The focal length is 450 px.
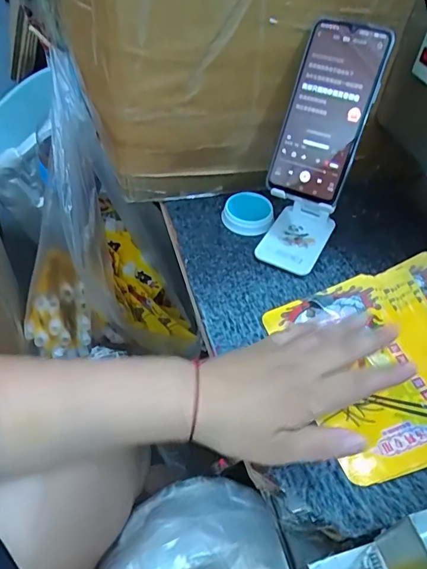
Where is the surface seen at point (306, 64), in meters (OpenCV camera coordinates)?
(0.087, -0.205, 0.417)

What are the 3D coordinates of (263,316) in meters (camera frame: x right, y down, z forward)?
(0.050, 0.032, 0.443)

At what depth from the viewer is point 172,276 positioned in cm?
80.6

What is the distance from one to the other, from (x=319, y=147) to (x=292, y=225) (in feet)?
0.36

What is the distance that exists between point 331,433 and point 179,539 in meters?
0.22

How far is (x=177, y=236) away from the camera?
0.52m

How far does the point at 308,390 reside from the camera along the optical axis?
326 mm

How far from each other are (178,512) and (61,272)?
509 mm

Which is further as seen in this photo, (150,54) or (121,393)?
(150,54)

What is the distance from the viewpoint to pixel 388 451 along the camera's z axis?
354 mm

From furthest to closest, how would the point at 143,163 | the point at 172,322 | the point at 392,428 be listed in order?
the point at 172,322 > the point at 143,163 > the point at 392,428

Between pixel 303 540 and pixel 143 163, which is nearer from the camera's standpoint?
pixel 303 540

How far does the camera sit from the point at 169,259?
79.2 centimetres

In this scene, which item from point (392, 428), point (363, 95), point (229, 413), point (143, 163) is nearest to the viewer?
point (229, 413)

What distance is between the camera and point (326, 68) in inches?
16.27

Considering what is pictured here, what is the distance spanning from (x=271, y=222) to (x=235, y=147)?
0.10m

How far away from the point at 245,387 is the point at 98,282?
0.50 m

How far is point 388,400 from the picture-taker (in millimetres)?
381

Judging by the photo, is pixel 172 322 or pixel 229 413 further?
pixel 172 322

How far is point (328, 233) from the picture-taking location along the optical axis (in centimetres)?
51.9

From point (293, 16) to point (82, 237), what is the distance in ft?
1.43

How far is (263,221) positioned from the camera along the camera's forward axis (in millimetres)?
519

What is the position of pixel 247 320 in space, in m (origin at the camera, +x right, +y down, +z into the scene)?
(0.034, 0.035, 0.441)
